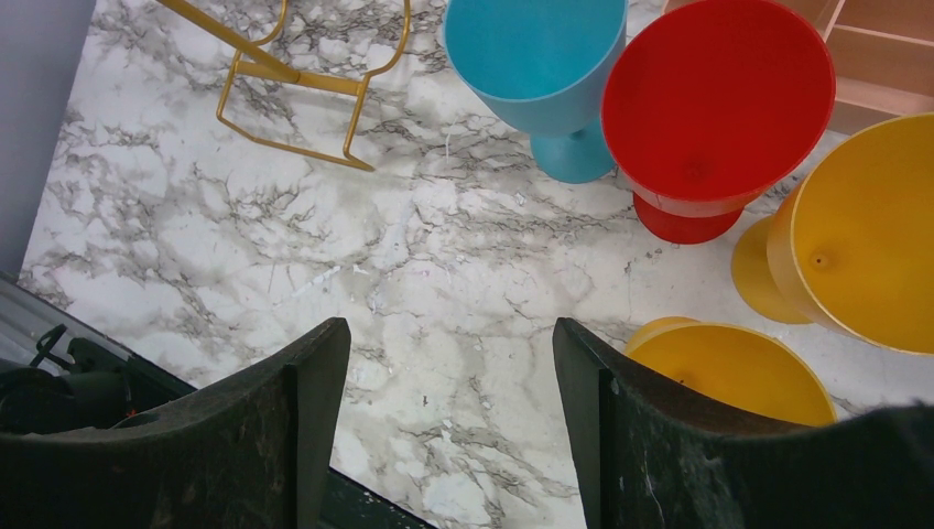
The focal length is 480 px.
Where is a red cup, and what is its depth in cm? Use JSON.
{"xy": [721, 85], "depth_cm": 21.4}
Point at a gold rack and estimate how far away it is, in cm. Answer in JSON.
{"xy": [267, 68], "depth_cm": 42.0}
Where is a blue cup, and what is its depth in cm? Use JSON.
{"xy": [533, 49], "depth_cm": 27.2}
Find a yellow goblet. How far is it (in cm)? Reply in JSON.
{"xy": [835, 258], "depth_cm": 25.8}
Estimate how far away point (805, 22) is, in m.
0.18
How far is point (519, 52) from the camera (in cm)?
26.9
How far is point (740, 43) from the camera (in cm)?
19.8
